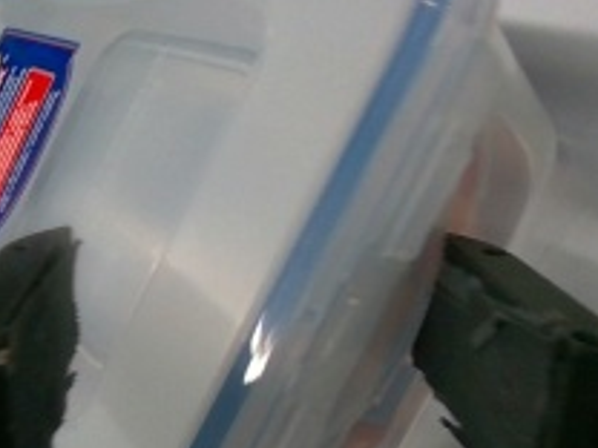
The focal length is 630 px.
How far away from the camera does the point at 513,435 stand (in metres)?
0.078

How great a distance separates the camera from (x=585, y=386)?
0.233ft

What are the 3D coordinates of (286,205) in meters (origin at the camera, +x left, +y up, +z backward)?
(0.003, 0.003, -0.105)

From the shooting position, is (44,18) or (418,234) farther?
(44,18)

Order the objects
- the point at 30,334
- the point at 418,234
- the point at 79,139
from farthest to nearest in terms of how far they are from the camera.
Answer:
the point at 79,139 > the point at 418,234 > the point at 30,334

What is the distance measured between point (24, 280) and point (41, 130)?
8.6cm

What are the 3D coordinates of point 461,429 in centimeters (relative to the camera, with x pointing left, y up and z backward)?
(-2.1, -2.8, -8.9)

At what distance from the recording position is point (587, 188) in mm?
147

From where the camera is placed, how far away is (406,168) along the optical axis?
10.1 cm

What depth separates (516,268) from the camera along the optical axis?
3.52 inches

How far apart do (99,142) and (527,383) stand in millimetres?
101

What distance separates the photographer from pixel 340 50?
0.357 ft

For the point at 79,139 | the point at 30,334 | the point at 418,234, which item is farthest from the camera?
the point at 79,139

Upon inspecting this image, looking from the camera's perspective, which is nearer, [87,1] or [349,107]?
[349,107]

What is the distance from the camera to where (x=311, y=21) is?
11.4cm

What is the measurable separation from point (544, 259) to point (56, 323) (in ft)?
0.349

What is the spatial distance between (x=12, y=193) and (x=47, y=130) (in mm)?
18

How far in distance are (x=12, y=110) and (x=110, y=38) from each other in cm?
3.9

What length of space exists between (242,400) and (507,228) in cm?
7.8

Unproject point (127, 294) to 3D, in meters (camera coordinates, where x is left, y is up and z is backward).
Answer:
(0.033, -0.014, -0.118)

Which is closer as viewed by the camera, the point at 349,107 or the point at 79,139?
the point at 349,107

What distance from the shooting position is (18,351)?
67mm

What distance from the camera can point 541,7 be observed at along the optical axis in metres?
0.172
